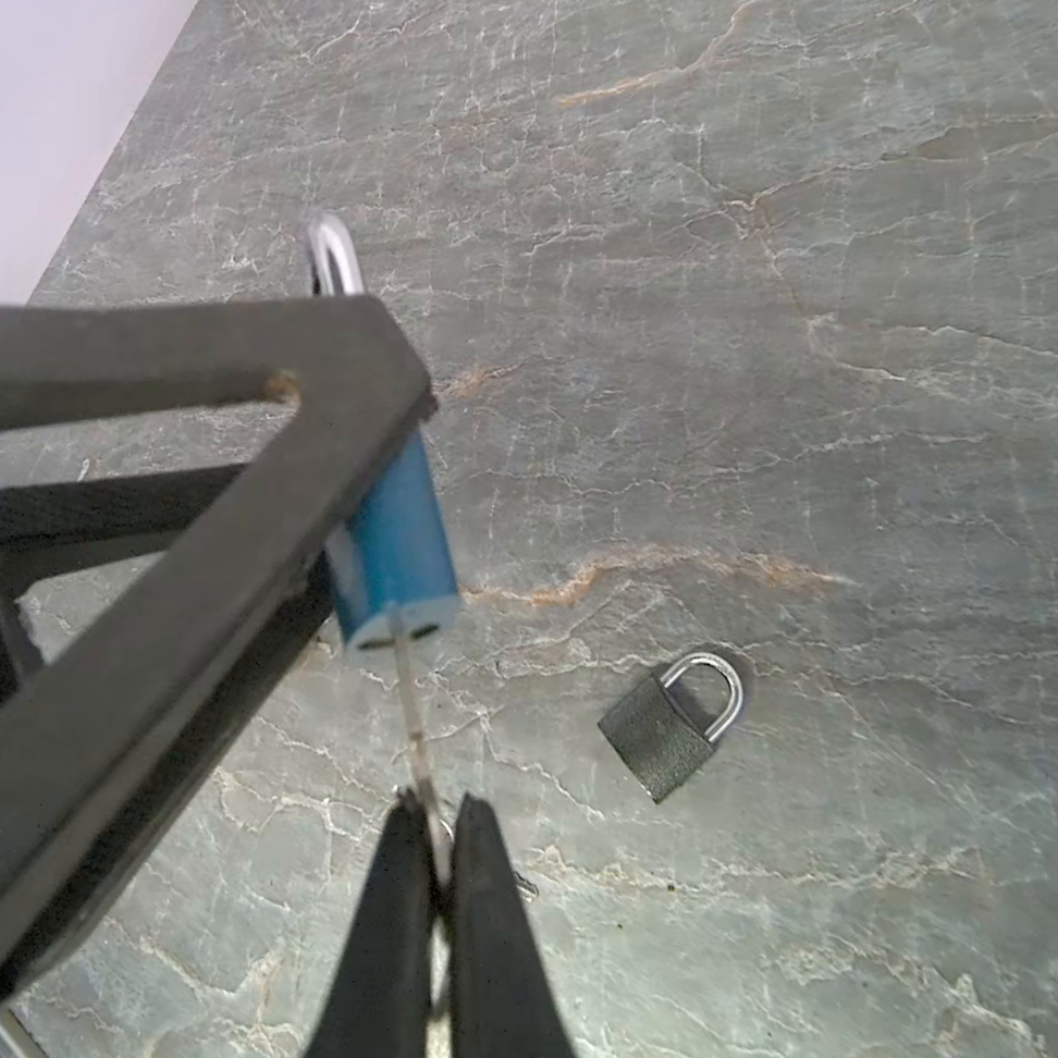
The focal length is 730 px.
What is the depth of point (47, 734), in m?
0.061
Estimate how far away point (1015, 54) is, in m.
0.315
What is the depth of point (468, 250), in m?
0.406
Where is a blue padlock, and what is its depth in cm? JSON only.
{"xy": [389, 553], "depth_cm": 8.7}
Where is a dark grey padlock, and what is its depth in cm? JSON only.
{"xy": [650, 730], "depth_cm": 26.3}
